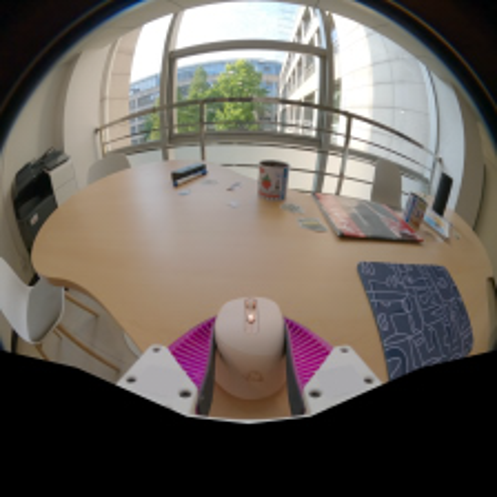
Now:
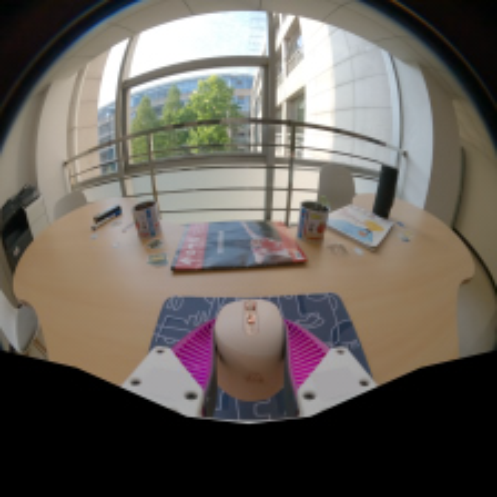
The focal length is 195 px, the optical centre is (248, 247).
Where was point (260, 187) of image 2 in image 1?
[311, 170]
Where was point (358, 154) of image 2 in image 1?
[400, 152]
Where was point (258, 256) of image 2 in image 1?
[394, 231]
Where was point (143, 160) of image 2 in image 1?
[190, 131]
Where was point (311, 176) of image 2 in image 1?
[360, 167]
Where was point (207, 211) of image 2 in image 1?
hidden
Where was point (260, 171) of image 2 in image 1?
[313, 155]
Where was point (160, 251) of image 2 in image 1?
[306, 216]
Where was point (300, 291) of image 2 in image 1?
[429, 263]
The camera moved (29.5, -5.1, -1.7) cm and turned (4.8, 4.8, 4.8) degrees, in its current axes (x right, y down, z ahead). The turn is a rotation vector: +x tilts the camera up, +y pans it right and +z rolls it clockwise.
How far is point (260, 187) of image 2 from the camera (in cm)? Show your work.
Match in image 1: (311, 170)
Lens distortion: too large to triangulate
Depth by eye ≈ 177.7 cm
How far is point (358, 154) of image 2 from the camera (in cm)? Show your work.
Match in image 1: (400, 152)
Lens distortion: too large to triangulate
Depth by eye ≈ 167.0 cm
